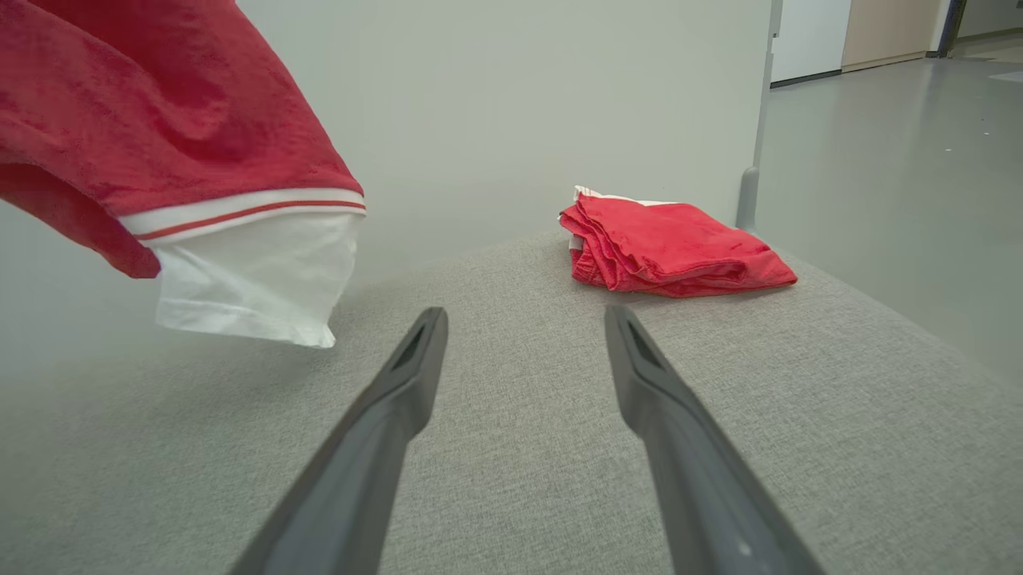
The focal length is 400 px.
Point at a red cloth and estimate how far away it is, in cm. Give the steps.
Location: (662, 250)
Endpoints: (584, 242), (780, 259)
Size in the image = √((780 - 584)² + (259 - 242)²) = 197 px
Real size ≈ 14.9 cm
Distance from the camera = focal length · real size / size in the image = 400 · 14.9 / 197 = 30.3 cm
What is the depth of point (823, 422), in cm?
20.0
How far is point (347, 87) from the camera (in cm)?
63.0
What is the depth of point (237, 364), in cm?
32.7
